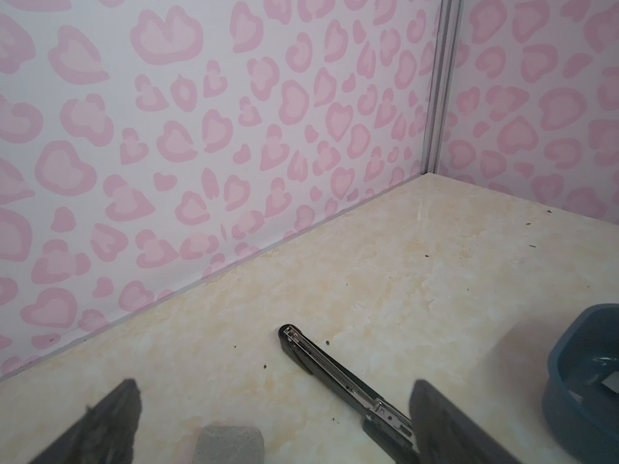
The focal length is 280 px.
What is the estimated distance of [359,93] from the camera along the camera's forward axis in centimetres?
61.7

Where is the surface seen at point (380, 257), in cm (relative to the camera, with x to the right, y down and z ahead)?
(12.5, 4.4, 53.3)

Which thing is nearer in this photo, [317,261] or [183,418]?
[183,418]

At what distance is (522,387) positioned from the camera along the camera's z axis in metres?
0.34

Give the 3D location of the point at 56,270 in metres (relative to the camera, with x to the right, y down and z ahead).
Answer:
(-0.397, 0.056, 0.385)

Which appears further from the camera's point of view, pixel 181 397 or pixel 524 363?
pixel 524 363

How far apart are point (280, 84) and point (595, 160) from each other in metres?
0.60

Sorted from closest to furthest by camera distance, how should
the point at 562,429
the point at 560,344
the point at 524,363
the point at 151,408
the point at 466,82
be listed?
the point at 562,429, the point at 560,344, the point at 151,408, the point at 524,363, the point at 466,82

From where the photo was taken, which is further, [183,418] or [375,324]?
[375,324]

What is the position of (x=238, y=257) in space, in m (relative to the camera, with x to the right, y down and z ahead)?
(-0.155, 0.052, 0.579)

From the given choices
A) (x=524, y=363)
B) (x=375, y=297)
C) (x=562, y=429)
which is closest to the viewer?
(x=562, y=429)

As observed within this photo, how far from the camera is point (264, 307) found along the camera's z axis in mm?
450

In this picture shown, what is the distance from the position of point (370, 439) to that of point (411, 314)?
17.4 centimetres

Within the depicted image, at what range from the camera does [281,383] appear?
1.136ft

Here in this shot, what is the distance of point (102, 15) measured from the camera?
330mm

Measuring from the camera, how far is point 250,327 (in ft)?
1.37

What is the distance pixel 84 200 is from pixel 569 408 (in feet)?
1.94

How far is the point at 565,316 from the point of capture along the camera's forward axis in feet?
1.34

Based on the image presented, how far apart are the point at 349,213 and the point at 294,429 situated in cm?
44.9

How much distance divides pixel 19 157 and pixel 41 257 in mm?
139

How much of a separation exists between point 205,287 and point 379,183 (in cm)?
50.5

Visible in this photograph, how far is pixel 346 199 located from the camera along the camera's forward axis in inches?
27.97

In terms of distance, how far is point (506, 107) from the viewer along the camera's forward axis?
667 millimetres
